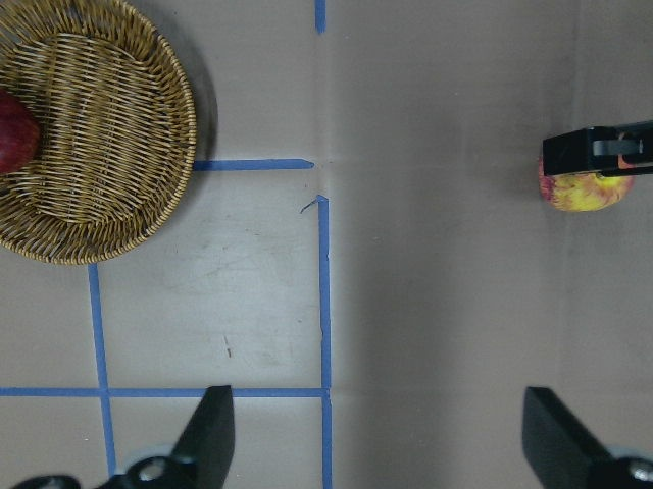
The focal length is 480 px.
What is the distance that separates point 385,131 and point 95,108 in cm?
27.5

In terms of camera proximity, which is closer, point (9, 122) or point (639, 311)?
point (9, 122)

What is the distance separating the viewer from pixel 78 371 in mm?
504

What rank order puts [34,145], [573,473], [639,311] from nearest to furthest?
1. [573,473]
2. [34,145]
3. [639,311]

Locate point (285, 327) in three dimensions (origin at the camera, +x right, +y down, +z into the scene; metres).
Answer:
(-0.051, 0.086, 0.487)

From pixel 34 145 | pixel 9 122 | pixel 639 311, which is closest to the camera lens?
pixel 9 122

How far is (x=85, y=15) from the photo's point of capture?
0.43 meters

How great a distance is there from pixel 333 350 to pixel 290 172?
0.610 ft

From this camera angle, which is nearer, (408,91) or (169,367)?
(408,91)

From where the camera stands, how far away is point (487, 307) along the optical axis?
0.48m

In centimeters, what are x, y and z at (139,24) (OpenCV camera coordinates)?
(-17.0, -19.1, 41.3)

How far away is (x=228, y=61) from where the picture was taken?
44.2cm

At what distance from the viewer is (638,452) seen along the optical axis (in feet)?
1.64

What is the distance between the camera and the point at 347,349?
1.604 feet

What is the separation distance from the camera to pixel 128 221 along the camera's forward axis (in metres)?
0.46

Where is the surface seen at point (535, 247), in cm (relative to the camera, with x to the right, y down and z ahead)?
(19.4, 0.3, 46.4)

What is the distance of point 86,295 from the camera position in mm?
488

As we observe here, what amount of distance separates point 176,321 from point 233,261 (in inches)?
3.50

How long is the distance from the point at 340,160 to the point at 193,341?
0.786 feet

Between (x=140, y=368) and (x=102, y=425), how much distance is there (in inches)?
3.24

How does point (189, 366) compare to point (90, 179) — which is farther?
point (189, 366)

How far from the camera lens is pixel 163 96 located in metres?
0.45

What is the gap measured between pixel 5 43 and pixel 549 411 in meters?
0.53
